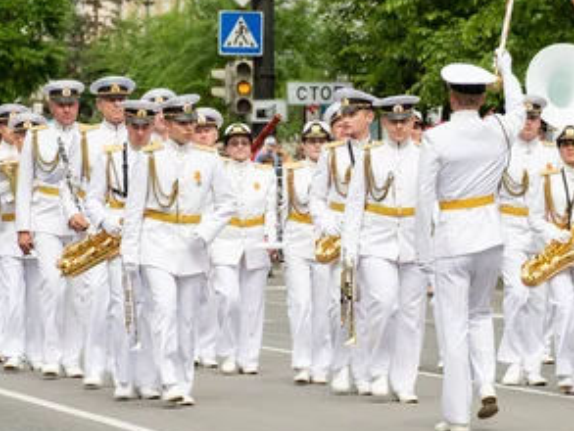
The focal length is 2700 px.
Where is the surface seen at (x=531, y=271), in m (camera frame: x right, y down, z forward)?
(1.72, 0.39, 18.97)

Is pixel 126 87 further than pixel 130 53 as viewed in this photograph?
No

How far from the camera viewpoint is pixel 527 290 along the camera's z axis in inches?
760

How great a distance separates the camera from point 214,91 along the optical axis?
103 ft

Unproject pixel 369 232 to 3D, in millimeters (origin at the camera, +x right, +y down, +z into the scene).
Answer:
(537, 109, 17622)

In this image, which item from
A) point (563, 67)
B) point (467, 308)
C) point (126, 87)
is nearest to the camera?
point (467, 308)

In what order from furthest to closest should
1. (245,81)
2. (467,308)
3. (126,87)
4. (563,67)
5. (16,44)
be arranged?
(16,44), (245,81), (563,67), (126,87), (467,308)

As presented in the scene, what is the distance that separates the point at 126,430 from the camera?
15.3 meters

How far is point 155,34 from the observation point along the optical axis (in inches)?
2296

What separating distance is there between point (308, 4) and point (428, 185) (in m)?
39.6

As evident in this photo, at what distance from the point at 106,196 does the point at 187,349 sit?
170 centimetres

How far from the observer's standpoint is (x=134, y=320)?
1727 cm

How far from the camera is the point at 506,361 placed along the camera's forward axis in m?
19.1

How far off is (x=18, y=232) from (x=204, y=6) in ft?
123

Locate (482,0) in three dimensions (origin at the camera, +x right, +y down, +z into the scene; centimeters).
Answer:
(319, -350, 4400)

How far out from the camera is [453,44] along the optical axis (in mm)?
44668

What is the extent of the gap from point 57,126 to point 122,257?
2.43 metres

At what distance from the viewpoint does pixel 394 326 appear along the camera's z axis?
17.7 m

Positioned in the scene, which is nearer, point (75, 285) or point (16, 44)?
point (75, 285)

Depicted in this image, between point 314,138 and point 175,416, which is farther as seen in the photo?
point 314,138

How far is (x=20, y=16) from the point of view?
60347 millimetres

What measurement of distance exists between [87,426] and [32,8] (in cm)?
4552

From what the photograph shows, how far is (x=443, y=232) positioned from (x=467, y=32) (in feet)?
86.6
